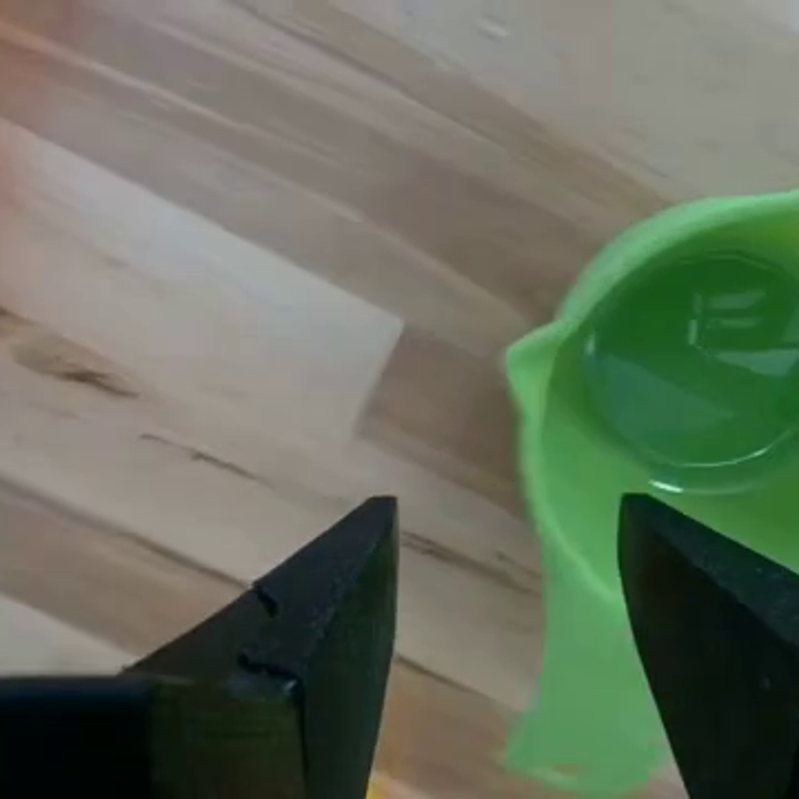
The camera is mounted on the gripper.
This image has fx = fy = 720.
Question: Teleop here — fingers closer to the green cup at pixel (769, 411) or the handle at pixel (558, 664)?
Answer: The handle

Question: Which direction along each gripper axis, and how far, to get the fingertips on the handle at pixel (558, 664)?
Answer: 1.1 cm right / 4.2 cm down / 1.8 cm forward

